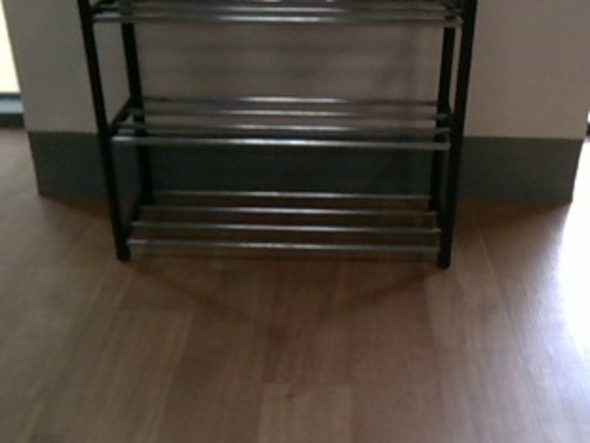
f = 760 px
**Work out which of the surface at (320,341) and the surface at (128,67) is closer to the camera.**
the surface at (320,341)

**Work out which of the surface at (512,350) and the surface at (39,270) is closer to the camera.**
the surface at (512,350)

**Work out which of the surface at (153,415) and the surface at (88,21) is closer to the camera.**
the surface at (153,415)

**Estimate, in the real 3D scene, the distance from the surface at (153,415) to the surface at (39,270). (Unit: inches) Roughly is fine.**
15 in

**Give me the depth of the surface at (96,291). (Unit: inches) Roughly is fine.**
43 in

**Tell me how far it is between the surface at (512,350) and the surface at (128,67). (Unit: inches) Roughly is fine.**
28 in

